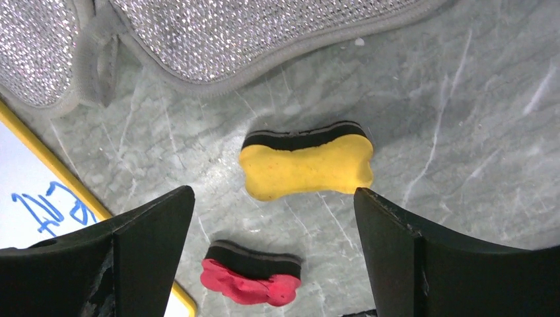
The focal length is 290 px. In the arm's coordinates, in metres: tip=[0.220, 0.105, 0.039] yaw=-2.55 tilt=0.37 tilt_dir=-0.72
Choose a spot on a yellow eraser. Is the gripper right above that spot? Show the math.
Yellow eraser: pixel (314, 160)
Spot straight below the gripper: (277, 180)
Error right in the picture ≈ 0.020 m
Error up in the picture ≈ 0.013 m
Picture right, in the arm's axes = (cos(yaw), sin(yaw)) = (cos(-2.55), sin(-2.55)) = (-0.830, -0.558)
Picture up, in the arm's axes = (-sin(yaw), cos(yaw)) = (0.558, -0.830)
Move = error right × picture right + error up × picture up = 0.020 × (-0.830, -0.558) + 0.013 × (0.558, -0.830) = (-0.009, -0.022) m
Target = tip + move = (0.220, 0.105) + (-0.009, -0.022) = (0.211, 0.083) m
Length of the move = √((-0.009)² + (-0.022)²) = 0.024 m
Lined up (within 0.02 m)? 0.024 ≥ 0.02, so no
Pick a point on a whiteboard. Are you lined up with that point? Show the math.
Whiteboard: pixel (43, 211)
Spot straight below the gripper: (277, 180)
Error right in the picture ≈ -0.177 m
Error up in the picture ≈ -0.048 m
Picture right, in the arm's axes = (cos(yaw), sin(yaw)) = (cos(-2.55), sin(-2.55)) = (-0.830, -0.558)
Picture up, in the arm's axes = (-sin(yaw), cos(yaw)) = (0.558, -0.830)
Move = error right × picture right + error up × picture up = -0.177 × (-0.830, -0.558) + (-0.048) × (0.558, -0.830) = (0.120, 0.139) m
Target = tip + move = (0.220, 0.105) + (0.120, 0.139) = (0.340, 0.244) m
Length of the move = √(0.120² + 0.139²) = 0.184 m
Lined up (within 0.02 m)? 0.184 ≥ 0.02, so no
